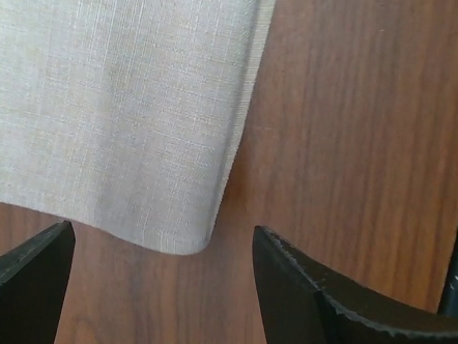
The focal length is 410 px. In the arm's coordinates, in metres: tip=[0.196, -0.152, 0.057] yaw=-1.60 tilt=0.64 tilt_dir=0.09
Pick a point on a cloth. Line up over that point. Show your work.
Cloth: at (54, 64)
Spot straight below the gripper: (172, 200)
Error right in the picture ≈ -0.053 m
Error up in the picture ≈ 0.061 m
Picture right, in the arm's axes = (cos(yaw), sin(yaw)) = (cos(-1.60), sin(-1.60)) = (-0.029, -1.000)
Picture up, in the arm's axes = (-sin(yaw), cos(yaw)) = (1.000, -0.029)
Move = error right · picture right + error up · picture up = -0.053 · (-0.029, -1.000) + 0.061 · (1.000, -0.029) = (0.063, 0.051) m
New position = tip + move = (0.196, -0.152) + (0.063, 0.051) = (0.259, -0.101) m
Distance to move = √(0.063² + 0.051²) = 0.081 m
Lined up already (within 0.02 m)? 0.081 ≥ 0.02, so no
